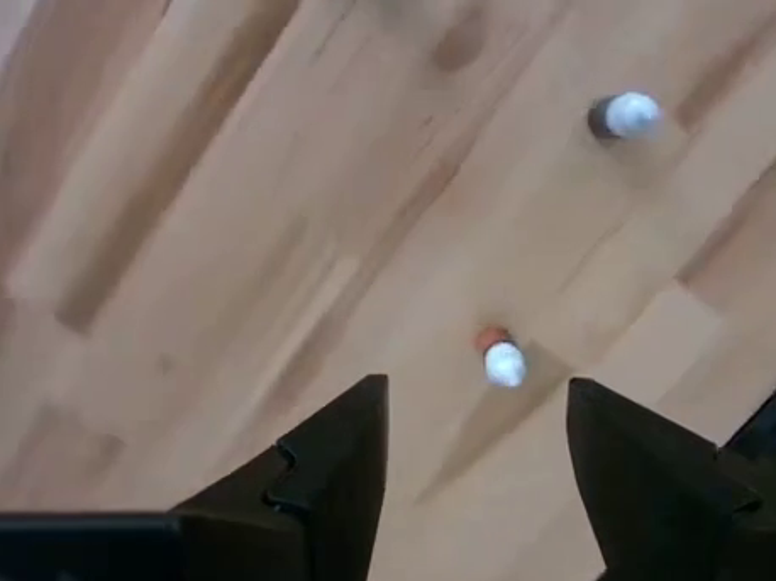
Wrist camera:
Prompt: how far do I still have to push forward to be even with the little bottle at (504, 359)
Answer in inches.
Response: 5.1 in

Prompt: Does the little bottle at (504, 359) lie on the left-hand or right-hand side of the gripper?
Response: right

